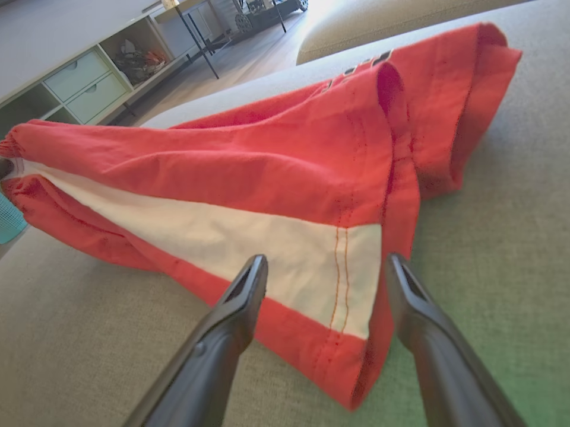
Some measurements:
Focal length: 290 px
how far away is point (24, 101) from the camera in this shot around 1930 mm
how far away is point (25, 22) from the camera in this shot around 2050 mm
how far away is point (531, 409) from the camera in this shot around 78 mm
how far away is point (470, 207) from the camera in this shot around 129 mm
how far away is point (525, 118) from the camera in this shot around 147 mm
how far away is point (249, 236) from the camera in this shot around 148 mm
